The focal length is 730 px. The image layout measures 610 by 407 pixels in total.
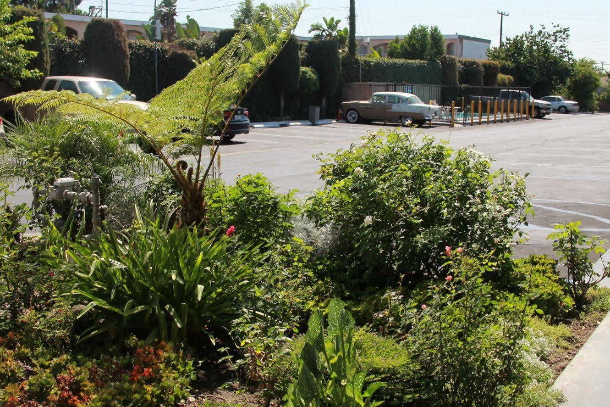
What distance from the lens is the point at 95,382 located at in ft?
13.8

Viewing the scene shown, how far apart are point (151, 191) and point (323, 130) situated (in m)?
23.9

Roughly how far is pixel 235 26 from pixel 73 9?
43.7 metres

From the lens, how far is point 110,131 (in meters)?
6.92

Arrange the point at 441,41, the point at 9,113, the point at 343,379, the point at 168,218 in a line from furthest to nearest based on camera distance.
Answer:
the point at 441,41 > the point at 9,113 > the point at 168,218 > the point at 343,379

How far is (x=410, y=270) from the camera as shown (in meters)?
5.81

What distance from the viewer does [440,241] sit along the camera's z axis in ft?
18.4

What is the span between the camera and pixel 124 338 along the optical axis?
4848mm

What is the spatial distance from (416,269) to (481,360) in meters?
1.97

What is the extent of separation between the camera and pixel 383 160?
20.5ft

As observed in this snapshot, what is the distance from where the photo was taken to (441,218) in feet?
19.0

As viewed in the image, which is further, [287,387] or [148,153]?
[148,153]

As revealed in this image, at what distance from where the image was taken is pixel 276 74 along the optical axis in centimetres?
3398

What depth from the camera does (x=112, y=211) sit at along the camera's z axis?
21.9 ft

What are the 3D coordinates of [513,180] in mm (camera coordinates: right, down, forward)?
(1758, -192, 6170)

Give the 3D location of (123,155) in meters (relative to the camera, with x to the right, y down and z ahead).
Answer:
(-1.74, -0.46, 7.02)

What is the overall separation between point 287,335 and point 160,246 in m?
1.07

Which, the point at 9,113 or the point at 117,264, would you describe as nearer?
the point at 117,264

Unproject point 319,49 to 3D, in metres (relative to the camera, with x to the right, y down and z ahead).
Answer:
(0.71, -7.65, 36.69)

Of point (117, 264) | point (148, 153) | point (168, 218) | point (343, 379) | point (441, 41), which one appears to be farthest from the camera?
point (441, 41)

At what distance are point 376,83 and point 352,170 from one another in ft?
113

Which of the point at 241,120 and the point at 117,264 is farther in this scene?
the point at 241,120

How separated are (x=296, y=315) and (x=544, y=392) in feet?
5.95
